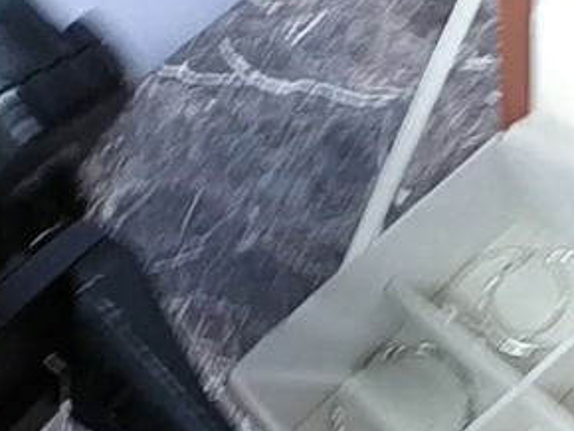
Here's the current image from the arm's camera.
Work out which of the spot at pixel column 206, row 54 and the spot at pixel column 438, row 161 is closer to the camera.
spot at pixel column 438, row 161
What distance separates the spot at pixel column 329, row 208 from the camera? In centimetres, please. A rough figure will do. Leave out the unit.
41
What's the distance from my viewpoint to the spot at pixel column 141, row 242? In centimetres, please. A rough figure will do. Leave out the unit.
47
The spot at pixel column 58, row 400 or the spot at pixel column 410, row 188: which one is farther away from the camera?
spot at pixel column 410, row 188
